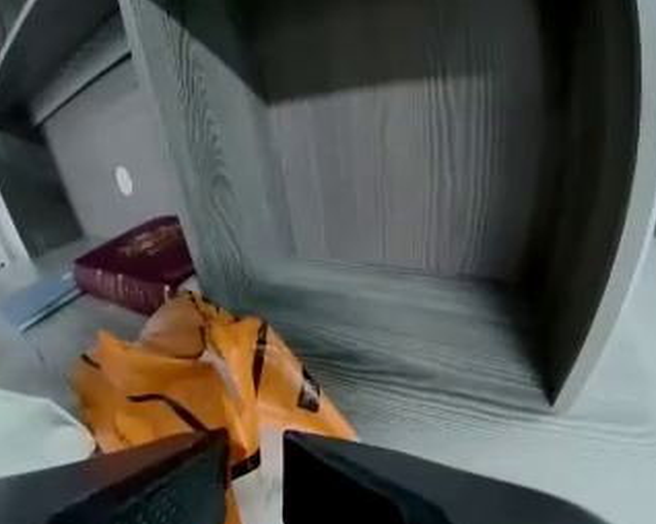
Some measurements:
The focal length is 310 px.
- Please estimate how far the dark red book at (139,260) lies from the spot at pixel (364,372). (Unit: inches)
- about 9.8 inches
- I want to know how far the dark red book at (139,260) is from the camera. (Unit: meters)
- about 0.285 meters
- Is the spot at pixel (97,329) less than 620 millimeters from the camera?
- yep
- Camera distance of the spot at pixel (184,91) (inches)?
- about 7.7 inches
